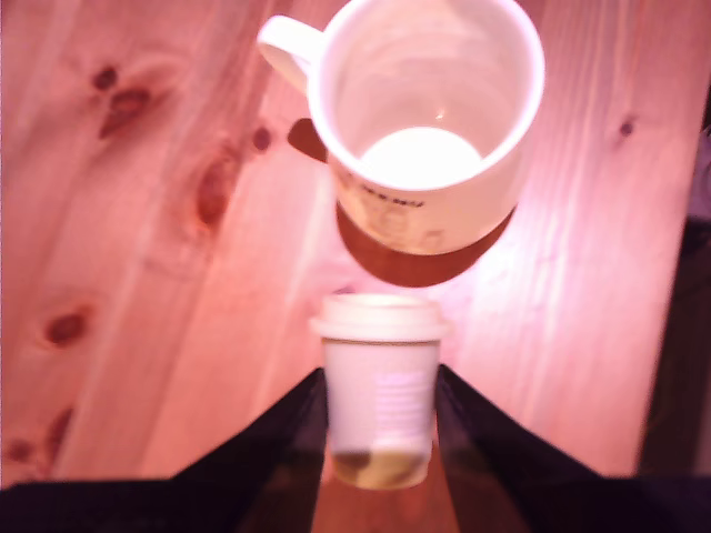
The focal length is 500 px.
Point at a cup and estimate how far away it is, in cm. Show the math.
Position in the image: (381, 338)
Edge pixels: (381, 294), (381, 489)
Apparent size = 489 − 294 = 195 px
Actual size ≈ 4.3 cm
Distance = focal length × actual size ÷ apparent size = 500 × 4.3 ÷ 195 = 11.0 cm
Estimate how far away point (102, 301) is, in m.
0.279
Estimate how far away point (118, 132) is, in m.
0.302
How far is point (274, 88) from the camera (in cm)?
29.7
